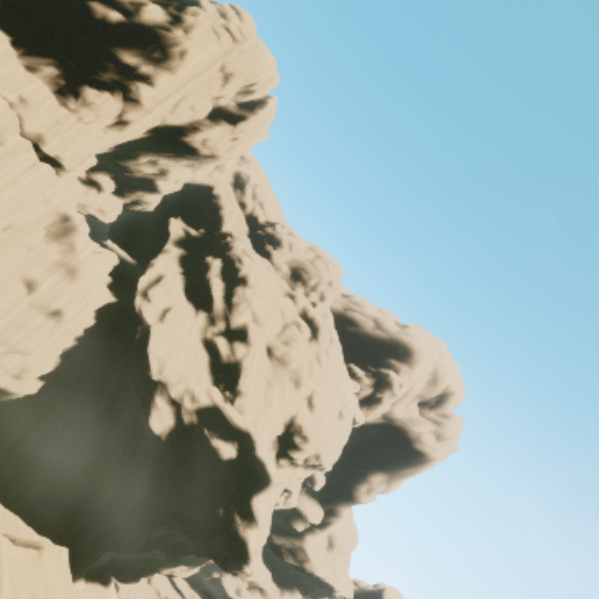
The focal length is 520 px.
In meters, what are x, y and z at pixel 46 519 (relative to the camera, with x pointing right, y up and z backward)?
(-16.39, -14.00, -33.74)

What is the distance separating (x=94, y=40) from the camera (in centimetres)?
3059

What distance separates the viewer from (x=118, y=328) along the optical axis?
39.2 meters

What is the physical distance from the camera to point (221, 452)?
121ft

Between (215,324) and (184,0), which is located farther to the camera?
(215,324)

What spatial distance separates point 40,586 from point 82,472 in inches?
1298

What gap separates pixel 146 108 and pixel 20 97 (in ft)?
27.5

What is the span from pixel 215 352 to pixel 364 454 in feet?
137

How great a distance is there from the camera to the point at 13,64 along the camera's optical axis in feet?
93.3

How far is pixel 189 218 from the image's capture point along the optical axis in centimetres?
5599

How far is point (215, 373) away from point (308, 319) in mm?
15015

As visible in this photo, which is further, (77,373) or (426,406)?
(426,406)

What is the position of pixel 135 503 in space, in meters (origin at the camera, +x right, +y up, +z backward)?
(-11.37, -13.60, -36.39)

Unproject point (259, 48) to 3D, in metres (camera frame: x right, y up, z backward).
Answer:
(-3.11, 19.54, -38.40)

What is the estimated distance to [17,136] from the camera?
26.1 m

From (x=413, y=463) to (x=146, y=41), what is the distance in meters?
68.8

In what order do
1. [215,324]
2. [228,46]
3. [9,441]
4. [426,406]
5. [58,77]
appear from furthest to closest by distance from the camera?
[426,406] > [215,324] > [228,46] > [9,441] > [58,77]

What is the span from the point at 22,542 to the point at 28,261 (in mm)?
25561

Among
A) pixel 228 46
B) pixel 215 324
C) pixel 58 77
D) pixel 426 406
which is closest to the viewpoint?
pixel 58 77

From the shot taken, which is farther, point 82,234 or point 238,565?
point 238,565

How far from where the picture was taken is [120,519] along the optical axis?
117 ft

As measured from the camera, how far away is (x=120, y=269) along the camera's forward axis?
43.9 meters

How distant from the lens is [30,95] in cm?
2836
